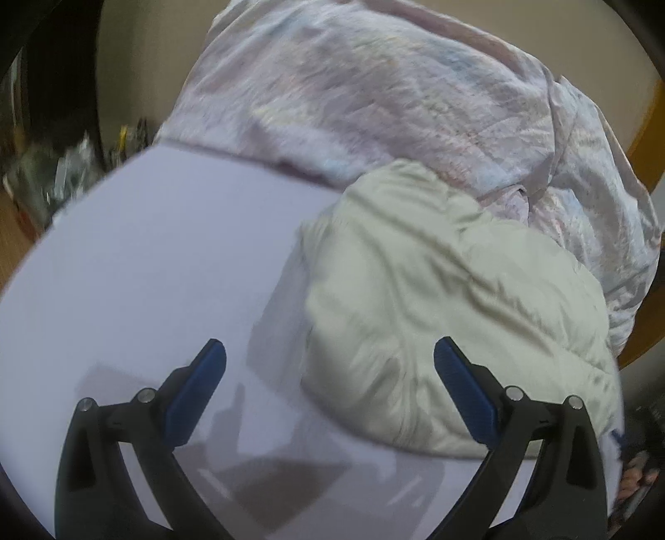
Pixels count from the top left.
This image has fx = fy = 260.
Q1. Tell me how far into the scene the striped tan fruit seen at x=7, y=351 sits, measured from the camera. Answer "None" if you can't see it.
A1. None

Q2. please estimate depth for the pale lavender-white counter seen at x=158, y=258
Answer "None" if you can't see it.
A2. 7.2 inches

